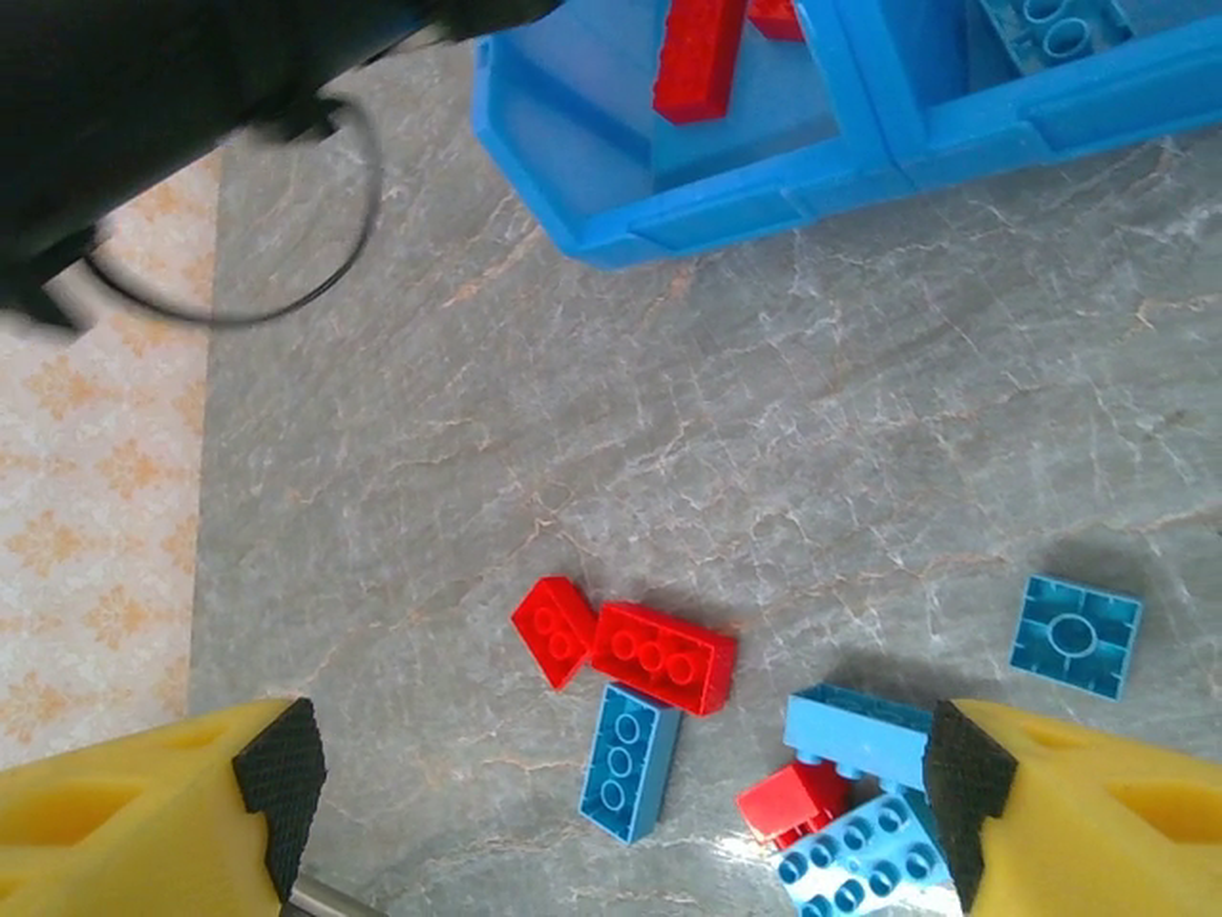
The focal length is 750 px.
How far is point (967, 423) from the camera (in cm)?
28.1
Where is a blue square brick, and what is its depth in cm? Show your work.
Location: (1075, 635)
Edge pixels: (1064, 683), (1088, 586)
Apparent size = sqrt((1088 - 1064)**2 + (683 - 586)**2) = 100 px
True size ~ 3.2 cm
Depth = focal length * true size / apparent size = 750 * 3.2 / 100 = 24.0 cm
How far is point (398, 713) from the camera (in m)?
0.477
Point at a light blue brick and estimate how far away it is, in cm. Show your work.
Location: (875, 736)
Edge pixels: (847, 777), (869, 698)
Apparent size = sqrt((869 - 847)**2 + (777 - 698)**2) = 82 px
True size ~ 2.9 cm
Depth = focal length * true size / apparent size = 750 * 2.9 / 82 = 26.5 cm
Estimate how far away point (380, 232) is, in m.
0.544
